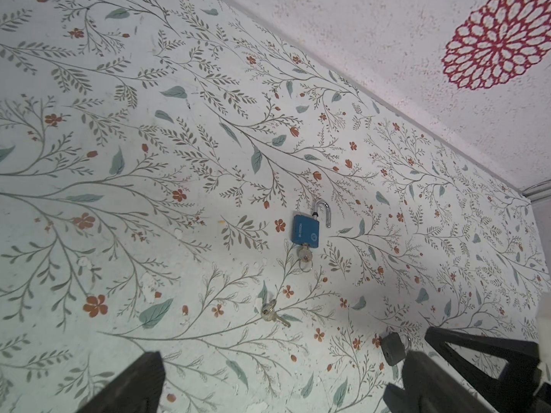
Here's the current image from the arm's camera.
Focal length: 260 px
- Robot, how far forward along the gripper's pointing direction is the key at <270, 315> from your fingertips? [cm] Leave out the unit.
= 15.8
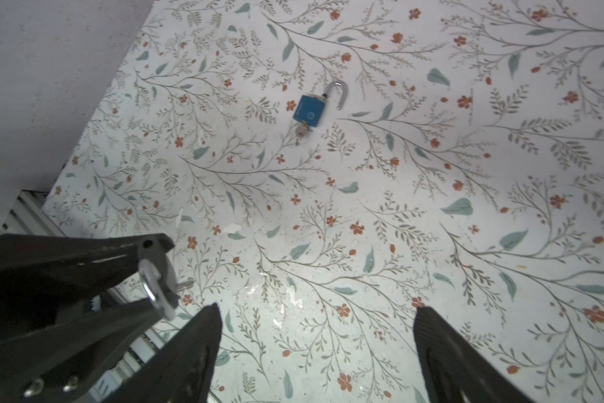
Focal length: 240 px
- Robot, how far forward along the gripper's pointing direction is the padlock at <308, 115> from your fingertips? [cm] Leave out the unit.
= 28.2
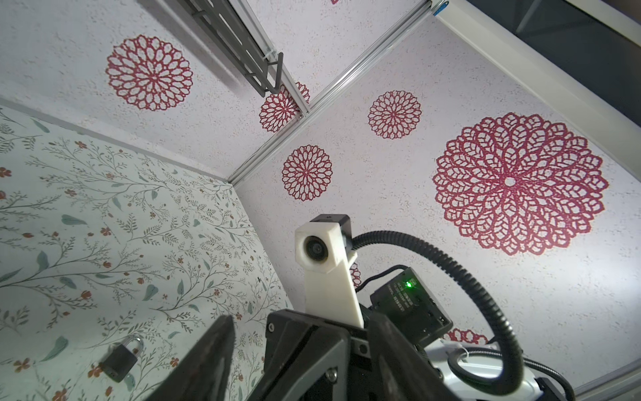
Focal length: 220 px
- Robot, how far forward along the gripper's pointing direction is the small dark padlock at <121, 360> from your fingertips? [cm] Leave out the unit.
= 11.9
